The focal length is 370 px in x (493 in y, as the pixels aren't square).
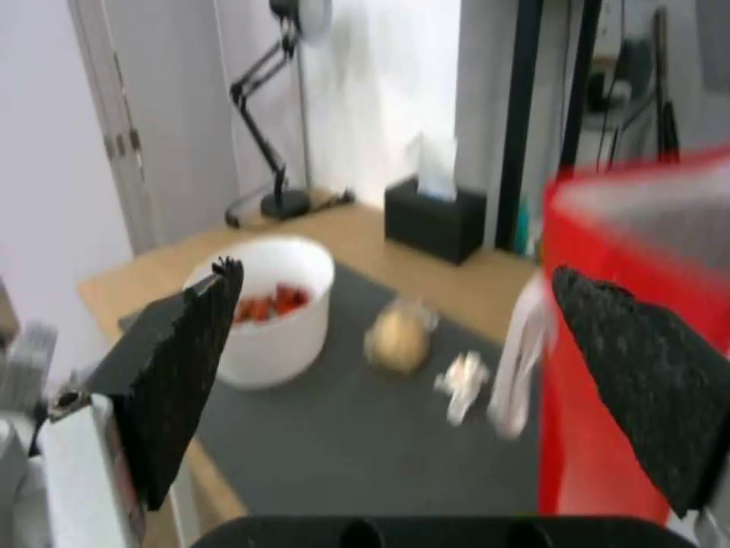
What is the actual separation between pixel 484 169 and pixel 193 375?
108.5 cm

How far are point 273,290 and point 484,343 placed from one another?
38.5 cm

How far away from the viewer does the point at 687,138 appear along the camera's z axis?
6.333ft

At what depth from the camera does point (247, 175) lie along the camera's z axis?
1.53 meters

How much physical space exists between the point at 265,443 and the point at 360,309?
253 millimetres

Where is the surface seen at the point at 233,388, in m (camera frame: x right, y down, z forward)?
(-0.190, 0.122, 0.531)

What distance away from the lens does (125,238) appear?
105.6 cm

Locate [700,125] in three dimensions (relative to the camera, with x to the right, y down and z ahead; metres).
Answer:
(1.708, -0.570, 1.884)

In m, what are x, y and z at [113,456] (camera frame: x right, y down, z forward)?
(-0.046, 0.025, 0.068)

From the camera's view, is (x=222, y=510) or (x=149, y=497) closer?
(x=149, y=497)

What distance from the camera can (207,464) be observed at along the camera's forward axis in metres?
0.45

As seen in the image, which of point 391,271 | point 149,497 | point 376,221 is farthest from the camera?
point 376,221

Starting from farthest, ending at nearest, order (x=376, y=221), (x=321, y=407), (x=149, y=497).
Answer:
(x=376, y=221), (x=321, y=407), (x=149, y=497)

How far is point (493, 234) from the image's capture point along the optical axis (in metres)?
1.03

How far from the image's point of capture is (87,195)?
0.98 meters

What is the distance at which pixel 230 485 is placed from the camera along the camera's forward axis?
1.392ft

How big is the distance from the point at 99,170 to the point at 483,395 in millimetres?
1040

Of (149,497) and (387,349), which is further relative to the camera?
(387,349)

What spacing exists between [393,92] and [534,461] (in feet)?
2.57

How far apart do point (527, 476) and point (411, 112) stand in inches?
29.37

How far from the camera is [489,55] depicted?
3.117 feet

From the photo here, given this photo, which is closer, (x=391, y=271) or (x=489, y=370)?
(x=489, y=370)

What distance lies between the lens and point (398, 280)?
2.468 ft
